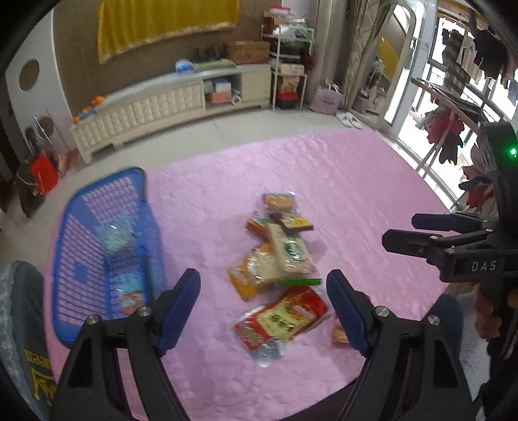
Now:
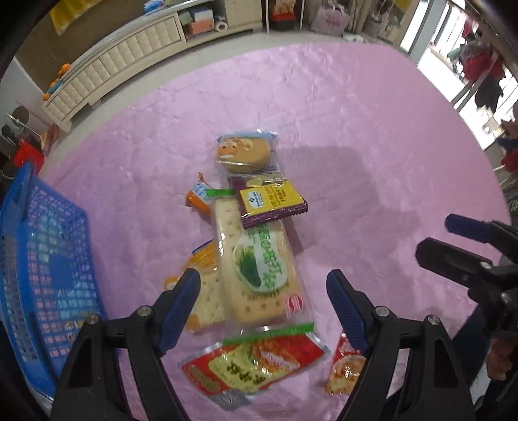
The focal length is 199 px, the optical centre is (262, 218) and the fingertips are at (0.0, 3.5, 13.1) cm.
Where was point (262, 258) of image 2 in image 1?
[294, 247]
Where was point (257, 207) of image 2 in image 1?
[291, 226]
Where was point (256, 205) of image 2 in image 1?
[290, 225]
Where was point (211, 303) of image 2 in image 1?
[268, 269]
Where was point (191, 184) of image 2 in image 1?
[247, 216]
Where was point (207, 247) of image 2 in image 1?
[260, 246]
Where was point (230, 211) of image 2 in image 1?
[277, 228]
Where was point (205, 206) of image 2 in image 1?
[261, 226]
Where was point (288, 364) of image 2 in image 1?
[309, 314]
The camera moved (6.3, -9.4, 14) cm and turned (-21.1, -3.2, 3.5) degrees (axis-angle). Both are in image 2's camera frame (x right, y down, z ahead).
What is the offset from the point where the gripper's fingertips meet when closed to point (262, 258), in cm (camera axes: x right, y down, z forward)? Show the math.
In image 1: (294, 247)
Lens distortion: small
Corrected for the turn = (294, 247) rotated by (21.1, 3.2, -3.5) degrees = (306, 170)
Disparity in y = 170 - 258 = -88 px
Pixels from centre = 170 - 218 = -48 px
Depth = (focal length * move down - pixels from centre * move ahead) / disparity = (199 * (-9.4) - (-48) * 14) / (-88) = (-1870.6 - (-672)) / (-88) = -1198.6 / (-88) = 13.6 cm
Right of the camera = (x - centre x) * depth / focal length = (262 - 262) * 13.6 / 199 = 0.0 cm
Down from the camera = (y - centre y) * depth / focal length = (258 - 218) * 13.6 / 199 = 2.7 cm
Offset = (right, down, depth) - fingertips = (0.0, 2.7, 13.6) - (0.0, 3.5, 13.1) = (0.0, -0.8, 0.5) cm
Would closing now pinch that exact spot? maybe
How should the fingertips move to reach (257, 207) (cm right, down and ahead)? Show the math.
In image 1: (291, 226)
Lens distortion: small
Corrected for the turn = (291, 226) rotated by (21.1, 3.2, -3.5) degrees = (303, 148)
Disparity in y = 148 - 207 = -59 px
Pixels from centre = 148 - 218 = -70 px
Depth = (focal length * move down - pixels from centre * move ahead) / disparity = (199 * (-9.4) - (-70) * 14) / (-59) = (-1870.6 - (-980)) / (-59) = -890.6 / (-59) = 15.1 cm
Right of the camera = (x - centre x) * depth / focal length = (257 - 262) * 15.1 / 199 = -0.4 cm
Down from the camera = (y - centre y) * depth / focal length = (207 - 218) * 15.1 / 199 = -0.8 cm
Offset = (right, down, depth) - fingertips = (-0.4, -0.8, 15.1) - (0.0, 3.5, 13.1) = (-0.4, -4.3, 2.0) cm
Would closing now pinch that exact spot? no
